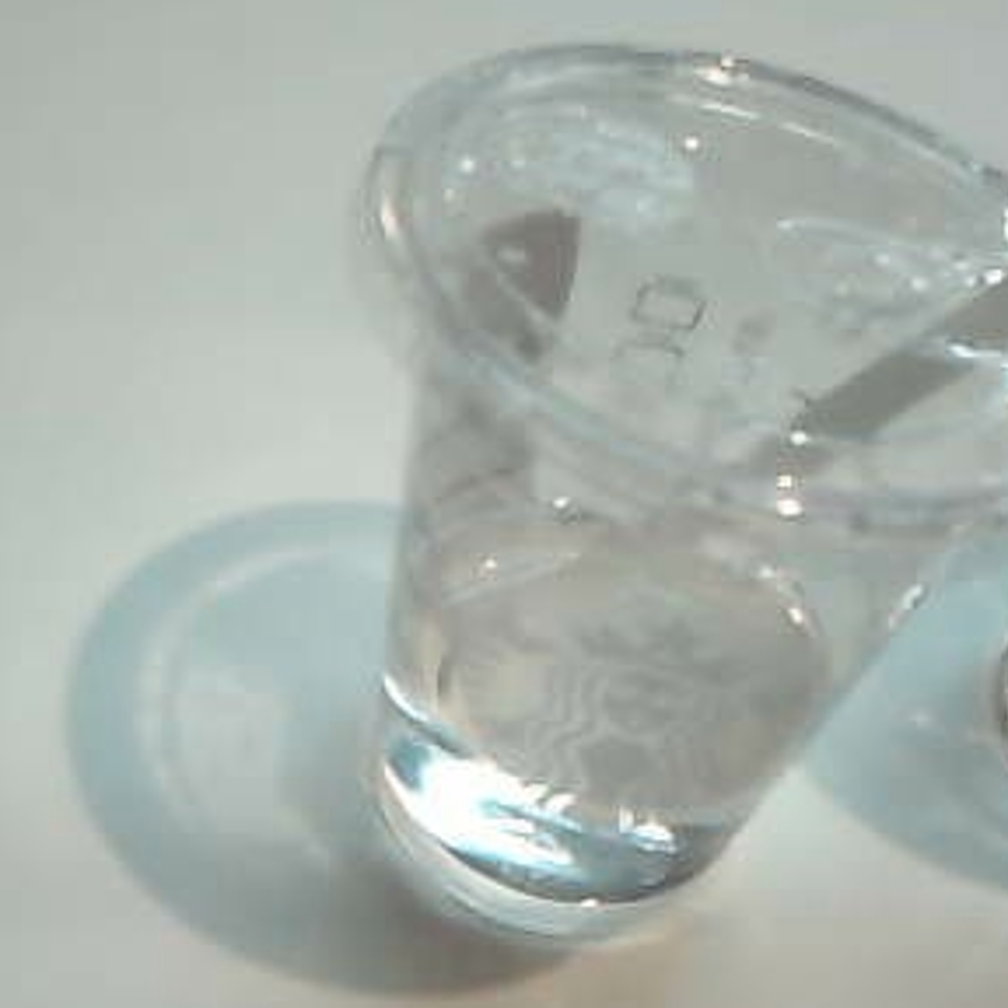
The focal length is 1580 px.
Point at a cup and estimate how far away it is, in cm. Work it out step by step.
Location: (687, 411)
Edges: (744, 59), (763, 791)
Apparent span = √((763 − 744)² + (791 − 59)²) = 732 px
Real span ≈ 10.0 cm
Depth = focal length × real span / apparent span = 1580 × 10.0 / 732 = 21.6 cm
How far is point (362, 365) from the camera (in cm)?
33.4
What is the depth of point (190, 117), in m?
0.39
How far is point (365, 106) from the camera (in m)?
0.41
